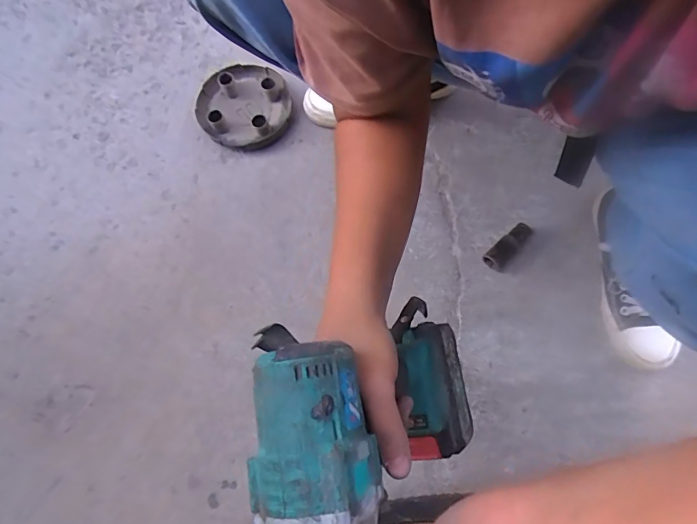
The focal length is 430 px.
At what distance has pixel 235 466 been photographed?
0.556 meters

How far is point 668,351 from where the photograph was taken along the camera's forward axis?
1.726ft

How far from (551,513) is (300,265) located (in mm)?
486

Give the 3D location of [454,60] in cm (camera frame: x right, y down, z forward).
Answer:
(6.9, -13.0, 27.6)

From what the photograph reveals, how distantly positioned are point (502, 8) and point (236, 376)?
511 mm

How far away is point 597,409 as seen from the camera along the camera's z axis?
1.810 feet

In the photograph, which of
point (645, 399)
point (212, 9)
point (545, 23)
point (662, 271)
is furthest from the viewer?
point (645, 399)

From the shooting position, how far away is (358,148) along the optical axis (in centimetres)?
37.4

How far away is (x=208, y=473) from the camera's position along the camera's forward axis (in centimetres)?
55.7

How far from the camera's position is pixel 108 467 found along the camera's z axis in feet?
1.888

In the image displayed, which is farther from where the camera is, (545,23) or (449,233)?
(449,233)

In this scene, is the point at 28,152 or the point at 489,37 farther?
the point at 28,152

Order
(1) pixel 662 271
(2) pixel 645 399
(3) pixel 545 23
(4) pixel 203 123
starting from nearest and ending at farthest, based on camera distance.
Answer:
1. (3) pixel 545 23
2. (1) pixel 662 271
3. (2) pixel 645 399
4. (4) pixel 203 123

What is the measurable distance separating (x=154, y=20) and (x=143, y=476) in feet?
2.387

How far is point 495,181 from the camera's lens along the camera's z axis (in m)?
0.660

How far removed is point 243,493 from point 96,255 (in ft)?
1.335

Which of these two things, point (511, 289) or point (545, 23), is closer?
point (545, 23)

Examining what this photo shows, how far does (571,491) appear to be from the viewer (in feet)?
0.651

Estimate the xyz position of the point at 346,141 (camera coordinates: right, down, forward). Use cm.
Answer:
(-0.1, -10.6, 38.0)

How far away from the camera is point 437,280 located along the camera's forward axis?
619 millimetres

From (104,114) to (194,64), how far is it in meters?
0.168

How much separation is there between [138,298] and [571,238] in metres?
0.630

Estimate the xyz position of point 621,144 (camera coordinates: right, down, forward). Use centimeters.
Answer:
(24.5, -10.5, 37.8)
